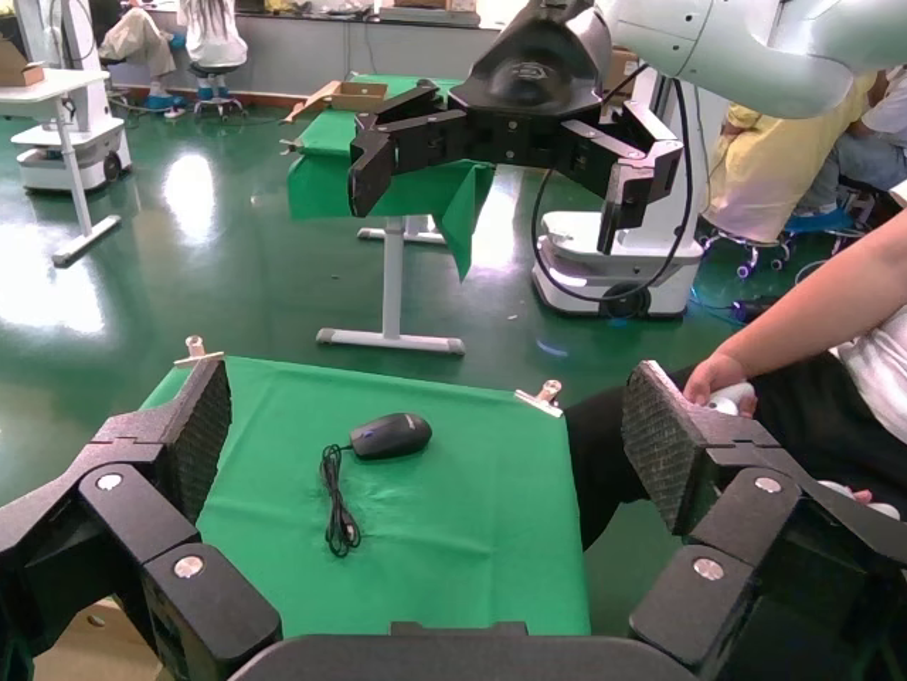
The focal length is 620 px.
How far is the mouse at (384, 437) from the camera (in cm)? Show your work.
True size ≈ 10.1 cm
Edges: (352, 444), (430, 428)
Size in the image = √((430 − 352)² + (444 − 428)²) = 80 px
Distance = focal length × true size / size in the image = 620 × 10.1 / 80 = 78.3 cm
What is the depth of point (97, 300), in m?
2.511
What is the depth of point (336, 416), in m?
0.837
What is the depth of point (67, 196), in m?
3.398
